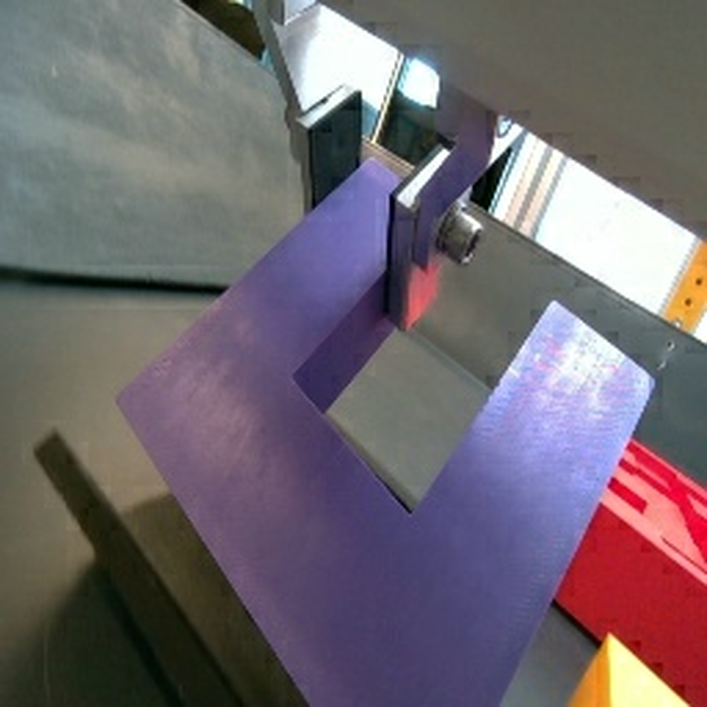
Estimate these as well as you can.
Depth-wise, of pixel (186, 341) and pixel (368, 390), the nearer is pixel (186, 341).
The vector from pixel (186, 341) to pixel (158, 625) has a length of 97 mm.
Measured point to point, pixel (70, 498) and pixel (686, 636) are 271 mm apart.
